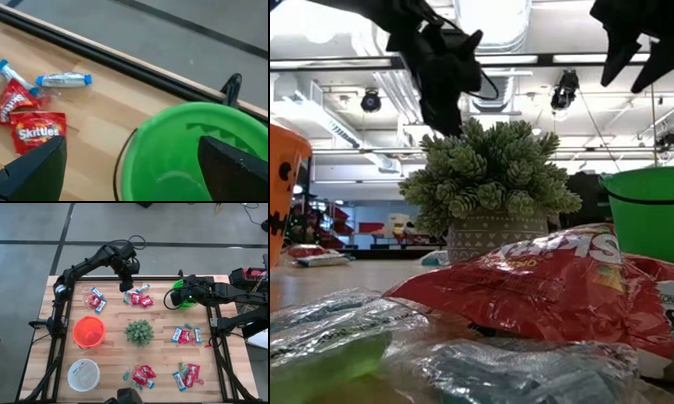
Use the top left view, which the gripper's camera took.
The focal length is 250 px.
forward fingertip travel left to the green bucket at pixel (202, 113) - 15.3 cm
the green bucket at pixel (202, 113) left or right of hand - right
